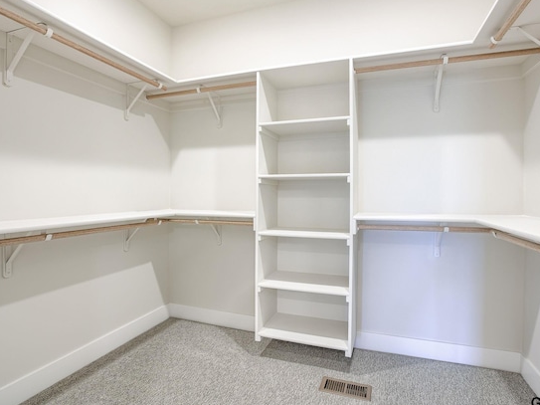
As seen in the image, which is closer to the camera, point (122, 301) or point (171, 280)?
point (122, 301)

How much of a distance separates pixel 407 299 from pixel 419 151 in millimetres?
1172

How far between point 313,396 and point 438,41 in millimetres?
2680

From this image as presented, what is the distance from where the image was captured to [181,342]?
2543 millimetres

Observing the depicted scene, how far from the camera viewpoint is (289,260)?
2596mm

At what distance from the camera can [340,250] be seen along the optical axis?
2422 mm

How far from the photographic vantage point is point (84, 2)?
219 cm

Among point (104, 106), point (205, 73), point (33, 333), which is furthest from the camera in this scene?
point (205, 73)

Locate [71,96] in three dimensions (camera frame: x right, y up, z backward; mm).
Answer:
(-1419, 763, -2125)

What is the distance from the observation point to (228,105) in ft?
9.16

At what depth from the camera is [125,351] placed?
241 cm

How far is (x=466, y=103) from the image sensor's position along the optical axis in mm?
2104

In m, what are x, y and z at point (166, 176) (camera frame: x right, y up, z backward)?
(-1.06, 0.27, -3.02)

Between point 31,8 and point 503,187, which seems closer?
point 31,8

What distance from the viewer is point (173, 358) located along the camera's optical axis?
7.57 feet

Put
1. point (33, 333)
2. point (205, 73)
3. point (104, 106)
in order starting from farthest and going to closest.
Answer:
point (205, 73) → point (104, 106) → point (33, 333)

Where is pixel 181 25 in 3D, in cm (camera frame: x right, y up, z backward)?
(-91, 182, -300)

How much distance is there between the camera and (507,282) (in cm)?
206

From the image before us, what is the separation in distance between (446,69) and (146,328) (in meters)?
3.32

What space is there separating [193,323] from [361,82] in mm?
2704

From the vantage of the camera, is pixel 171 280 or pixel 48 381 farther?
pixel 171 280

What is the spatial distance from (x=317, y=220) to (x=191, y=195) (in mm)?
1324

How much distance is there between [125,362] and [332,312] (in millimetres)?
1659
